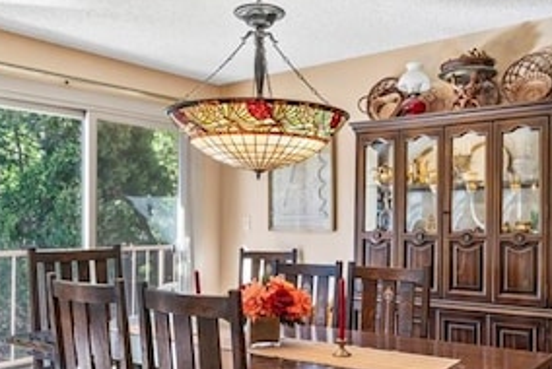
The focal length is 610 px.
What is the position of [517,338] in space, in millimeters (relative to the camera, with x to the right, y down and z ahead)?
(1280, 818, 3075)

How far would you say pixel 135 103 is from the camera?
4652 millimetres

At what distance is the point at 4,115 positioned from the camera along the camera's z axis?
402 cm

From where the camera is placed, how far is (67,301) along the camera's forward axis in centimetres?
221

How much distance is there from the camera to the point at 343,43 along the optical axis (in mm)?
4039

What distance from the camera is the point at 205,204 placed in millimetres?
5072

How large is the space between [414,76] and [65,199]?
249cm

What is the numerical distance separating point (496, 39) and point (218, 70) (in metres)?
1.98

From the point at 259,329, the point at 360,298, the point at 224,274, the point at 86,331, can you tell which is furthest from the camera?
the point at 224,274

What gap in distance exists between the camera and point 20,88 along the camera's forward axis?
156 inches

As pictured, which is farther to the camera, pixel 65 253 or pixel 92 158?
pixel 92 158

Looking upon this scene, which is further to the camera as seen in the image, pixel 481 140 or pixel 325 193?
pixel 325 193

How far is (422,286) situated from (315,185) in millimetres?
1812

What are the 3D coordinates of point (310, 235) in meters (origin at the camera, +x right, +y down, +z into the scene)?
(0.27, 0.40, 4.56)

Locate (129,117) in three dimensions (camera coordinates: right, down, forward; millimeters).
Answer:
(-1083, -488, 4648)

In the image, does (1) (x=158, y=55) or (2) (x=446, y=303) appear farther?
(1) (x=158, y=55)

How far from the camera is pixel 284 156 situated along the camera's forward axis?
252 cm

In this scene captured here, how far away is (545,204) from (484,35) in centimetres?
120

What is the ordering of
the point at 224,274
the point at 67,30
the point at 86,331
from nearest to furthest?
1. the point at 86,331
2. the point at 67,30
3. the point at 224,274

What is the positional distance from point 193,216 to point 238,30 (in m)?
1.72

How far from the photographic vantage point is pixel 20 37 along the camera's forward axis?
396 cm

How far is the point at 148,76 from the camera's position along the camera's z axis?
4.73 meters

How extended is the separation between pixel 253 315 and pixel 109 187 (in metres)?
2.40
